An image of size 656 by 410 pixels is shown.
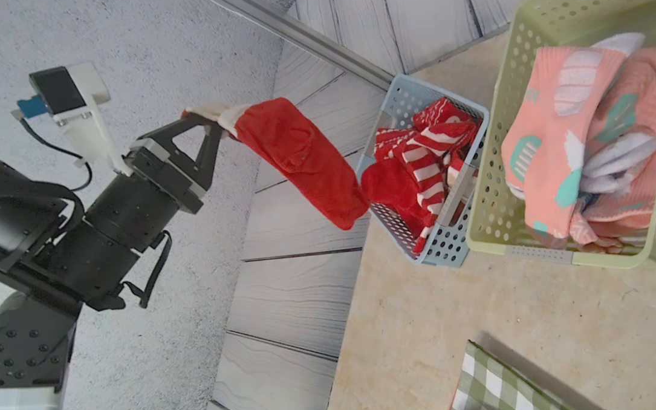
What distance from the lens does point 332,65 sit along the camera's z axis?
2.857 ft

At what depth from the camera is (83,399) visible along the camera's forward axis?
2.416 feet

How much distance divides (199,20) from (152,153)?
47.9 centimetres

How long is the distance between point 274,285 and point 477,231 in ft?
1.60

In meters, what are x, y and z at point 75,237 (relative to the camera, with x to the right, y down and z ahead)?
(-0.204, 0.029, 0.388)

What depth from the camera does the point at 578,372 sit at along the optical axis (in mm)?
367

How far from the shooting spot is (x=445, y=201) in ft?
1.66

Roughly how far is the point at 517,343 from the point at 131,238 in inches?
16.42

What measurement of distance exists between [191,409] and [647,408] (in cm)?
75.0

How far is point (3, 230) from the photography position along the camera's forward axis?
14.64 inches

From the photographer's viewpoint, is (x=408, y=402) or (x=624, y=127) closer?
(x=624, y=127)

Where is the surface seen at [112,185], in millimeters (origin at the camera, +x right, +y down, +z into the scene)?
(-179, -12, 399)

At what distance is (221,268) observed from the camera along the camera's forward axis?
81.1cm

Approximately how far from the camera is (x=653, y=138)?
1.063 ft

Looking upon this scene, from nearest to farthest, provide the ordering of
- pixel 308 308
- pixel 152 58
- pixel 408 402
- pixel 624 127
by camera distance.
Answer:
1. pixel 624 127
2. pixel 408 402
3. pixel 152 58
4. pixel 308 308

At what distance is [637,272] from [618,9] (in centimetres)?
27.9

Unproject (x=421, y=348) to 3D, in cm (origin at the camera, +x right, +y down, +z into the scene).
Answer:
(14.7, 21.0, 59.8)

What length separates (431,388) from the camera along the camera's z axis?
0.56 metres

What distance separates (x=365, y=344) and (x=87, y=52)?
0.63 metres

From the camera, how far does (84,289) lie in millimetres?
388

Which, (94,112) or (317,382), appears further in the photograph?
(317,382)

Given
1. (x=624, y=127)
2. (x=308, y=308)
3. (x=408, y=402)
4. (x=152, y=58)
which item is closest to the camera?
(x=624, y=127)

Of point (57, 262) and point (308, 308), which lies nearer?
point (57, 262)
